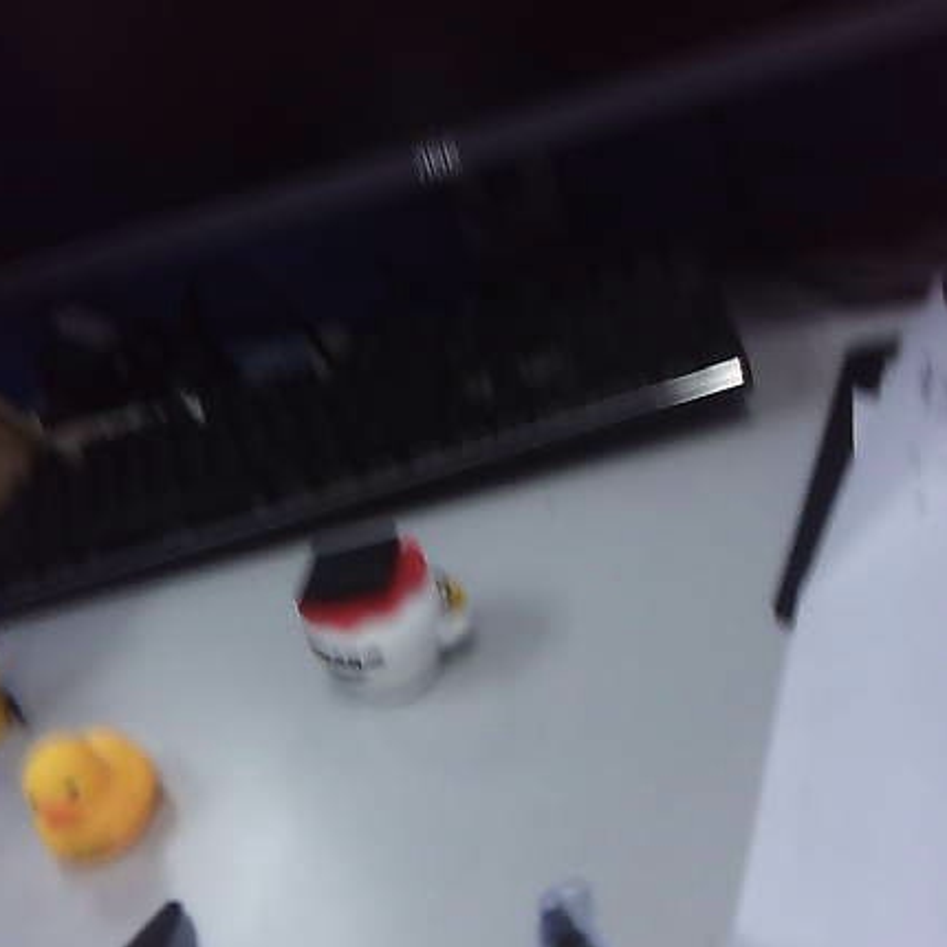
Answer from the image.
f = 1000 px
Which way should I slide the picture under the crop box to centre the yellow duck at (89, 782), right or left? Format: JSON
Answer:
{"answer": "right"}
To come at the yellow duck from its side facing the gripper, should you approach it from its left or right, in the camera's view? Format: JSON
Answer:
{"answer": "right"}
